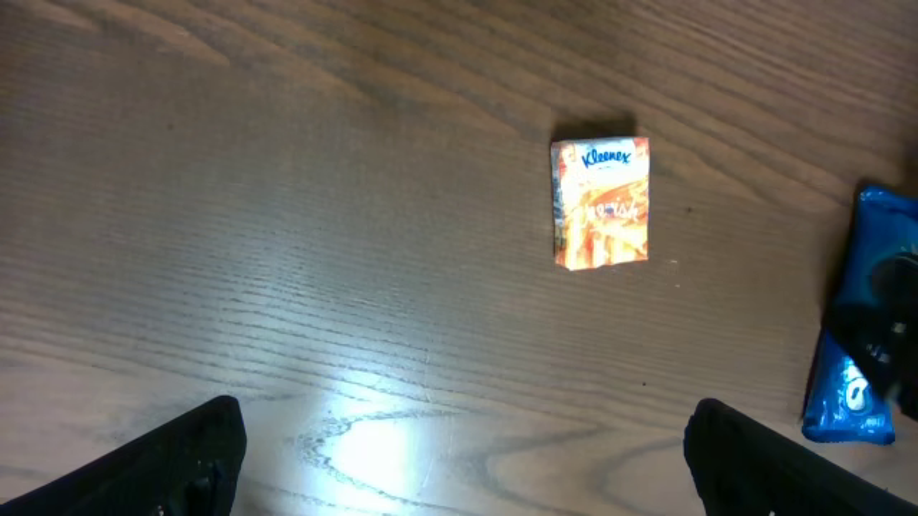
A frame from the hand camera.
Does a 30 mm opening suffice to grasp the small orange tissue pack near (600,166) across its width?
No.

